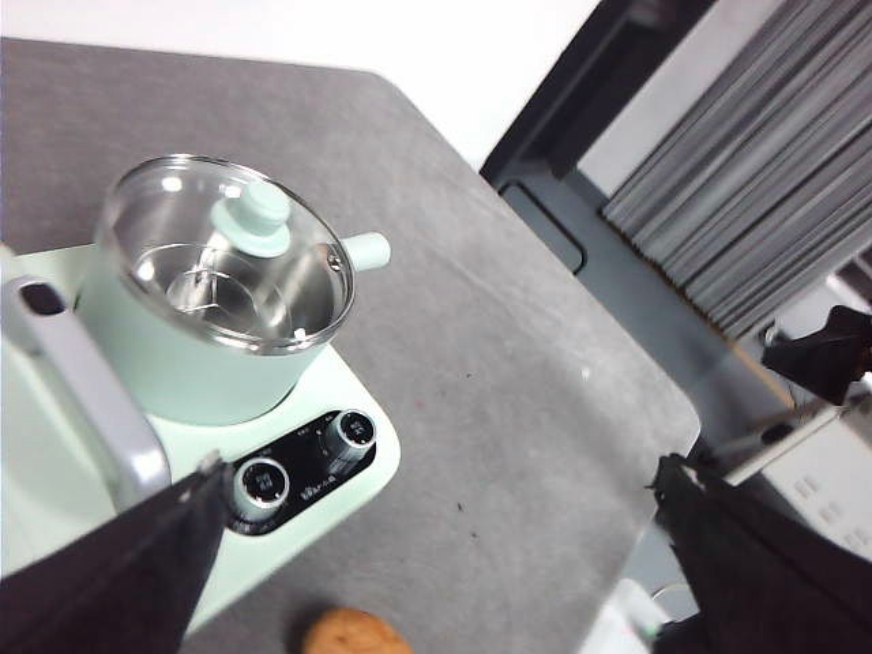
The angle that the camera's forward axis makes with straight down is 54 degrees.
